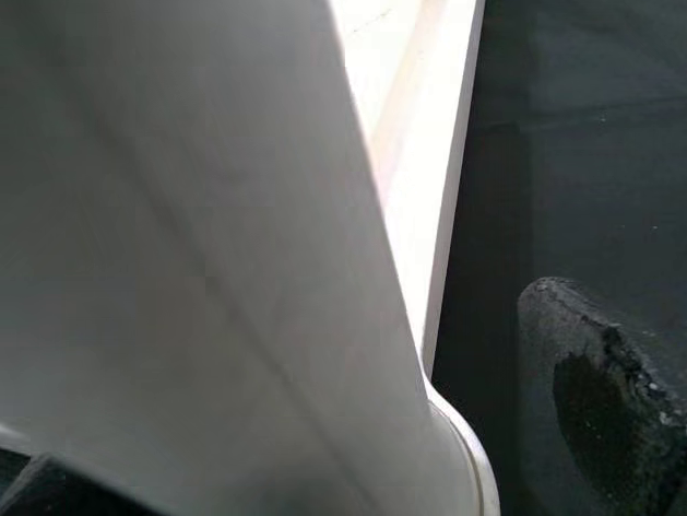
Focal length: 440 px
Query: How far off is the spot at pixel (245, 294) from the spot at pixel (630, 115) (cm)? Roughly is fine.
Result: Approx. 28 centimetres.
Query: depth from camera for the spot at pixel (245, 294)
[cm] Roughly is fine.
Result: Approx. 6 centimetres.
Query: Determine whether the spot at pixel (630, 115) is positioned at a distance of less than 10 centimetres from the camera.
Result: No.
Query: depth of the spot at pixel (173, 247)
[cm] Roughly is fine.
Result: Approx. 5 centimetres.
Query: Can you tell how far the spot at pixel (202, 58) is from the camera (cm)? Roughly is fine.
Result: Approx. 6 centimetres.
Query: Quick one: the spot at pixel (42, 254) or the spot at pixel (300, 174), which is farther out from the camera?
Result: The spot at pixel (300, 174).
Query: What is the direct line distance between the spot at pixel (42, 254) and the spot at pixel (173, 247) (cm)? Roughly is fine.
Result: Approx. 2 centimetres.
